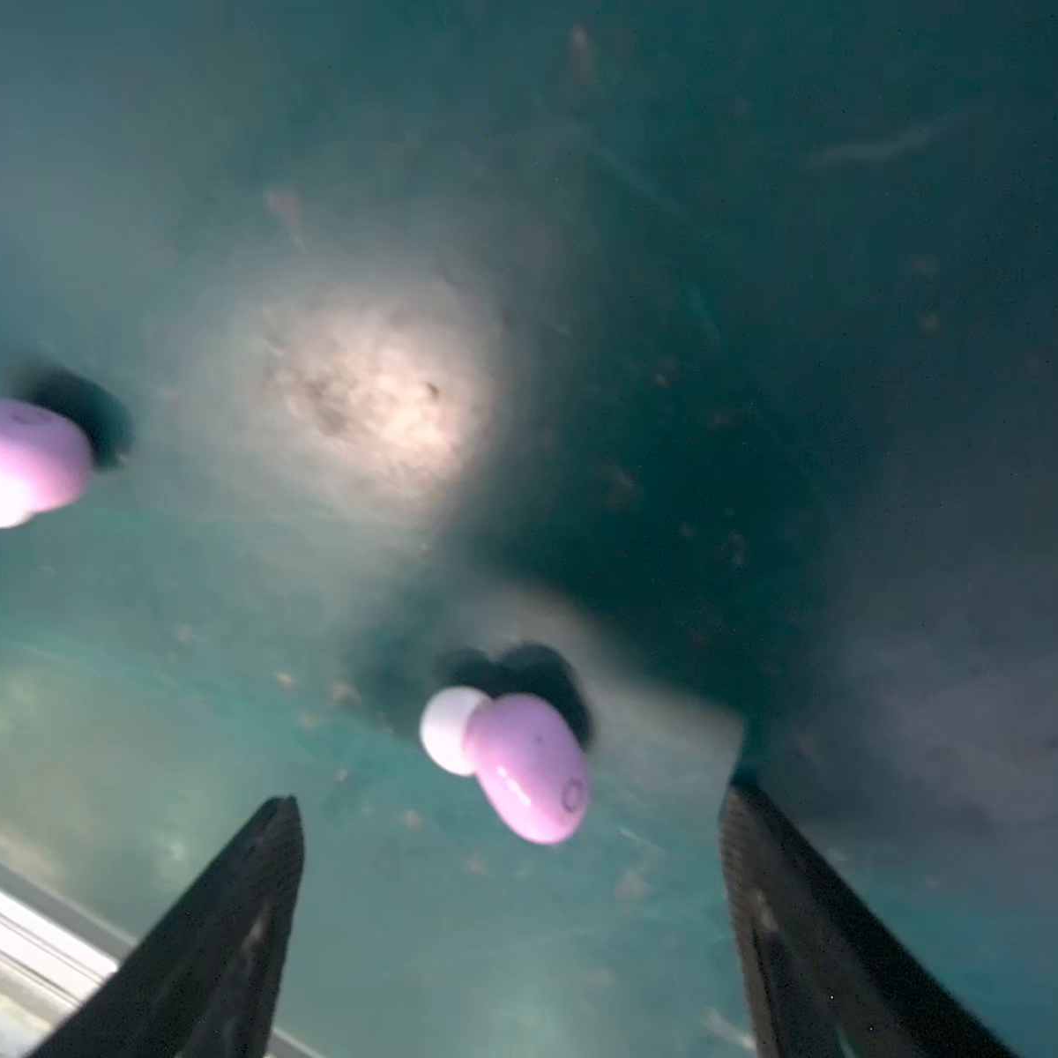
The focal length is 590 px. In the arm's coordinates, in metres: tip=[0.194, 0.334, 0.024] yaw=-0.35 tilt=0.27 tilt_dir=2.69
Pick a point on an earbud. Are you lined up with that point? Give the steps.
Earbud: at (502, 740)
Going straight down, the gripper lands at: (487, 821)
Gap right in the image ≈ 0.002 m
Gap up in the image ≈ 0.016 m
Image right, in the arm's axes = (cos(yaw), sin(yaw)) = (cos(-0.35), sin(-0.35)) = (0.939, -0.343)
Image up, in the arm's axes = (-sin(yaw), cos(yaw)) = (0.343, 0.939)
Move = gap right * image right + gap up * image up = 0.002 * (0.939, -0.343) + 0.016 * (0.343, 0.939) = (0.007, 0.014) m
Target = tip + move = (0.194, 0.334) + (0.007, 0.014) = (0.201, 0.348) m
Distance to move = sqrt(0.007^2 + 0.014^2) = 0.016 m
Lined up (within 0.02 m)? 0.016 < 0.02, so yes
